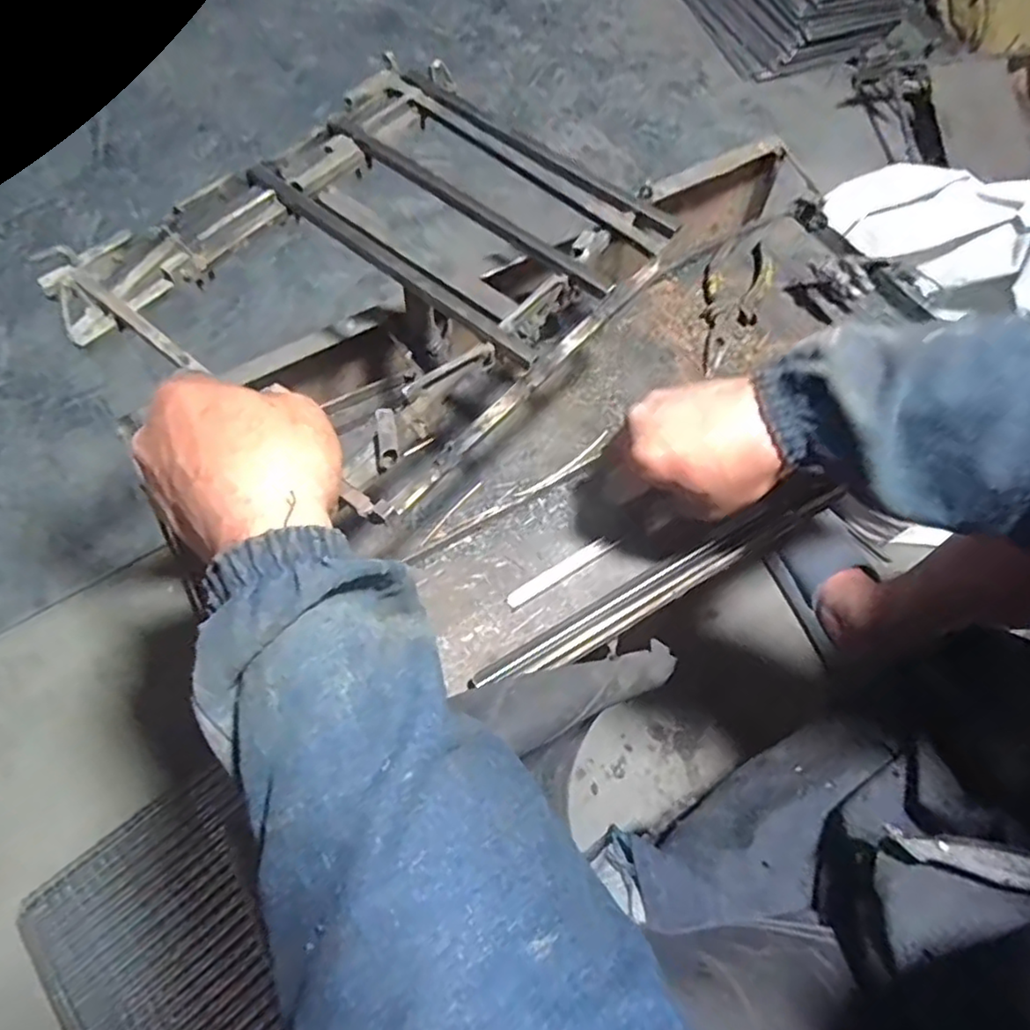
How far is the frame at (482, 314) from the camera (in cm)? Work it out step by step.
Endpoints: (40, 283), (676, 226)
Physical size ~ 40.0 cm
Apparent size = sqrt((676 - 40)**2 + (283 - 226)**2) = 639 px
Focal length ~ 650 px
Distance = focal length * physical size / apparent size = 650 * 40.0 / 639 = 40.7 cm
